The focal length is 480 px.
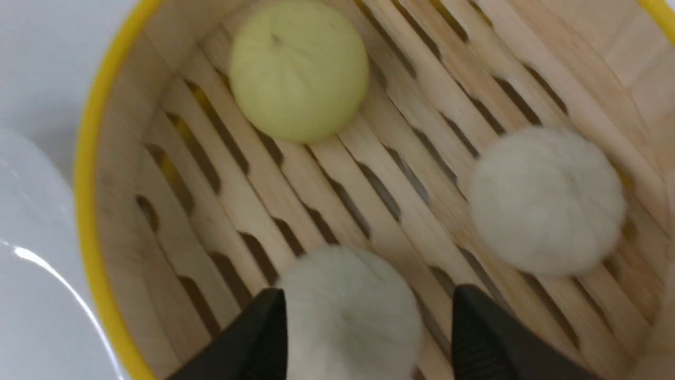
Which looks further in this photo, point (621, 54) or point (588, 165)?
point (621, 54)

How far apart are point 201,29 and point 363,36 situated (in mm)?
71

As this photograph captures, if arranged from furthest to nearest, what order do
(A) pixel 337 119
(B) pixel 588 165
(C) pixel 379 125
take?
(C) pixel 379 125
(A) pixel 337 119
(B) pixel 588 165

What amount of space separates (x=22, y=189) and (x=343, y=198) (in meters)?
0.155

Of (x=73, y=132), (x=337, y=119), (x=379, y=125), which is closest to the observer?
(x=337, y=119)

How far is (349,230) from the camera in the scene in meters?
0.192

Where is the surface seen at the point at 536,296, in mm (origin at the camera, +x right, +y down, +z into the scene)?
(71, 37, 181)

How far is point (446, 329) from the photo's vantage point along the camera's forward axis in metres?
0.178

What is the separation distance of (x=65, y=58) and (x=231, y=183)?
0.458 ft

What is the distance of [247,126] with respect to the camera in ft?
0.676

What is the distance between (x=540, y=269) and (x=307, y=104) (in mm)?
100

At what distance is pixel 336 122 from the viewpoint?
0.607ft

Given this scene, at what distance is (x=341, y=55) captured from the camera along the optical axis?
0.580ft

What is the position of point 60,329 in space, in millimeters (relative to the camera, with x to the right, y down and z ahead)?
(-125, 57, 209)

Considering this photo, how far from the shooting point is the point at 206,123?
0.678 feet

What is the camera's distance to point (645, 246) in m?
0.181

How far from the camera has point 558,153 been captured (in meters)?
0.158

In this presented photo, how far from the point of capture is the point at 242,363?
82mm

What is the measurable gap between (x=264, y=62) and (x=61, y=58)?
6.02 inches

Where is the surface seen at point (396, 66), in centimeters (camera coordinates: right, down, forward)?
(2.2, -5.9, 21.4)

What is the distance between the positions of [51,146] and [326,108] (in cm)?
15.4

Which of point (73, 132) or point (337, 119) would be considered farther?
point (73, 132)

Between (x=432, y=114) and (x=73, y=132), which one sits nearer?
(x=432, y=114)
